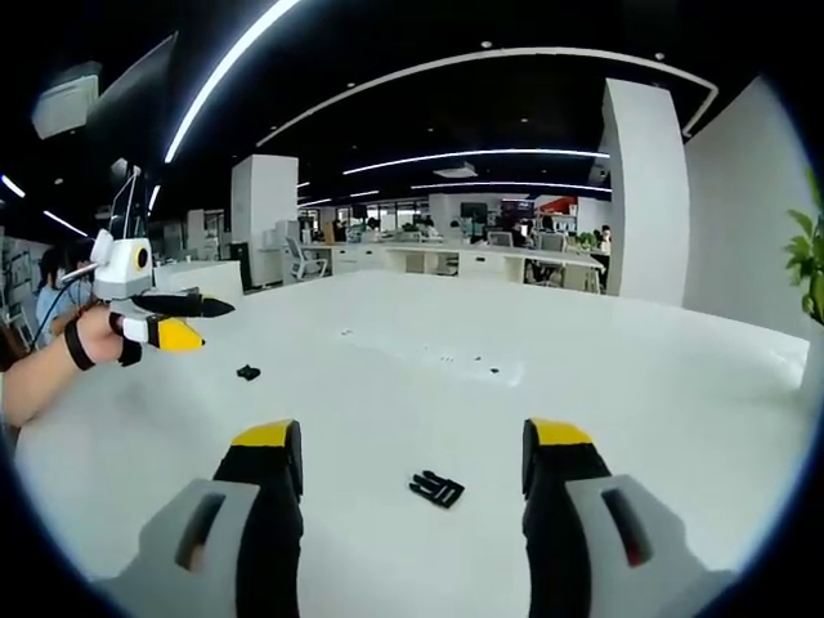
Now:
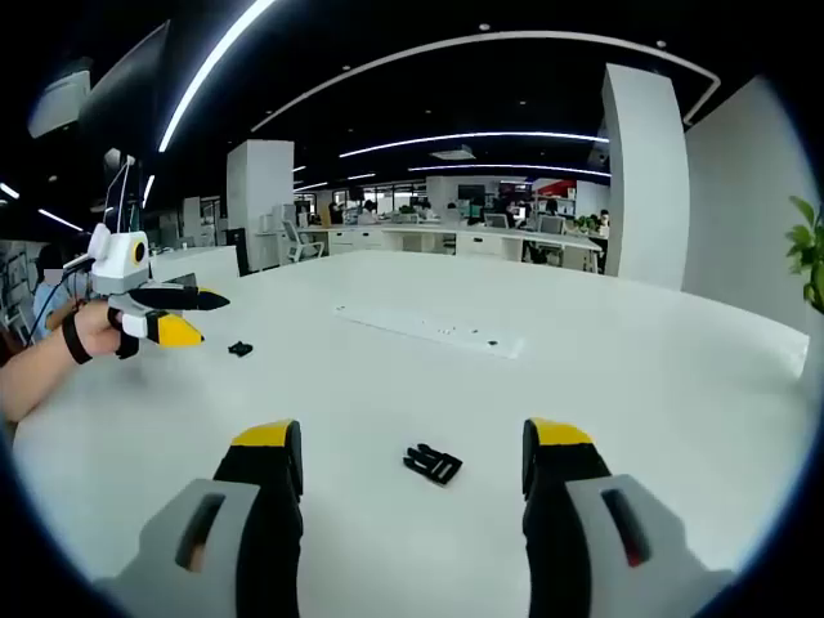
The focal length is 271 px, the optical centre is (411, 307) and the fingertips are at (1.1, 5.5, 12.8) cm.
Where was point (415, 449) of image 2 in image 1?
[420, 476]
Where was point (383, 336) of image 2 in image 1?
[386, 362]
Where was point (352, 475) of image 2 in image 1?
[358, 499]
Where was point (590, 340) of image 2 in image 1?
[589, 364]
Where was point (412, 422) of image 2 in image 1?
[417, 450]
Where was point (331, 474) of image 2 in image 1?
[335, 498]
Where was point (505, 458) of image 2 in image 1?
[506, 481]
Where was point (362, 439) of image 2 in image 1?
[368, 465]
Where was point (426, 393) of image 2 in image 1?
[430, 421]
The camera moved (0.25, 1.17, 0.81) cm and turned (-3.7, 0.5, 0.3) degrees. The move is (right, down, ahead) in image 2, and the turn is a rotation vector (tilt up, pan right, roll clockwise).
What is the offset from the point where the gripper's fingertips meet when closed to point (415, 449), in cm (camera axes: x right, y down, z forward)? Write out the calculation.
In image 1: (420, 476)
Lens distortion: too large to triangulate
Estimated depth ≈ 15.0 cm
Right of the camera ≈ 0.2 cm
Down from the camera ≈ 8.8 cm
Offset = (right, down, depth) − fingertips = (0.2, 8.8, 15.0) − (1.1, 5.5, 12.8) = (-0.9, 3.3, 2.2) cm
Between the fingers? no
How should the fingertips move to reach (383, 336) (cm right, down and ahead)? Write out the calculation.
In image 1: (386, 362)
Lens distortion: small
Corrected for the turn = (386, 362) rotated by (3.7, -0.5, -0.3) degrees = (384, 344)
Disparity in y = 344 − 336 = 8 px, too small to triangulate
Estimated depth ≈ 31.6 cm
Right of the camera = (x − centre x) × depth ÷ focal length = (383 − 411) × 31.6 ÷ 271 = -3.3 cm
Down from the camera = (y − centre y) × depth ÷ focal length = (336 − 307) × 31.6 ÷ 271 = 3.4 cm
Offset = (right, down, depth) − fingertips = (-3.3, 3.4, 31.6) − (1.1, 5.5, 12.8) = (-4.4, -2.1, 18.8) cm
Between the fingers? no
